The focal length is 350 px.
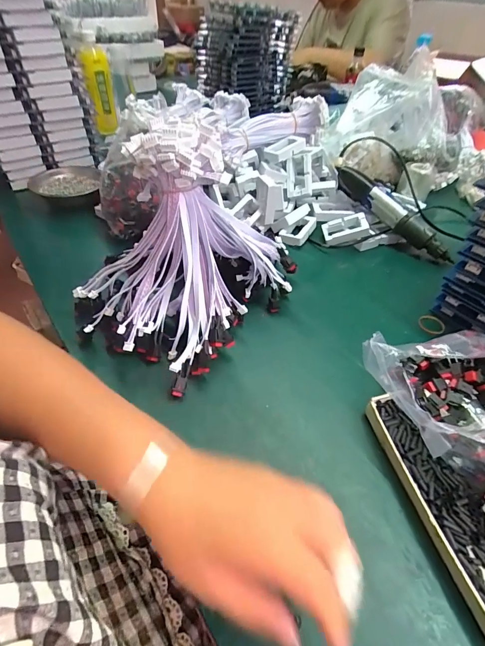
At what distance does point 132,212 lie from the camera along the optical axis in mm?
517

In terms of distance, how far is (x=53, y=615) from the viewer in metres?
0.156

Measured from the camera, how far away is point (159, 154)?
0.308m

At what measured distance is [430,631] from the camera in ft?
0.763

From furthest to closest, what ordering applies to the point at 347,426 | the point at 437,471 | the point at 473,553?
the point at 347,426 > the point at 437,471 > the point at 473,553

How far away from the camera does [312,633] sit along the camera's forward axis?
0.231 meters

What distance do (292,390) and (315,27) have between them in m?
1.443

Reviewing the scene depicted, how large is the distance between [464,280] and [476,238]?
5.3 cm

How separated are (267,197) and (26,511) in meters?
0.497

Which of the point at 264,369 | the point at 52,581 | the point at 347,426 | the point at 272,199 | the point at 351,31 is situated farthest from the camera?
the point at 351,31

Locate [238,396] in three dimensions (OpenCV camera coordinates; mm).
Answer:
(-4, 77, 365)

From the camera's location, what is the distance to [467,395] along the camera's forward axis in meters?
0.331

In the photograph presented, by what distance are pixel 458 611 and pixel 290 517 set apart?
0.525 ft

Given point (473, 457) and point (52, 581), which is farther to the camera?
point (473, 457)

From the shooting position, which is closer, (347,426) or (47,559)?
(47,559)

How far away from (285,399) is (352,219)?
33.7 centimetres

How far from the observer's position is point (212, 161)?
0.337 metres

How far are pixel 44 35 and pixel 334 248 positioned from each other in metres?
0.584

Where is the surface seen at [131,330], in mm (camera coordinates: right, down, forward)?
(-113, 7, 358)

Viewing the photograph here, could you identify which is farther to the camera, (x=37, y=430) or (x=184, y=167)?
(x=184, y=167)

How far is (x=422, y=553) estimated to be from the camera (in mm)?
264

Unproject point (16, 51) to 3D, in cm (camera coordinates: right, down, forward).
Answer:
(-34.7, -41.7, 53.6)

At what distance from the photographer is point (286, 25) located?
0.878m
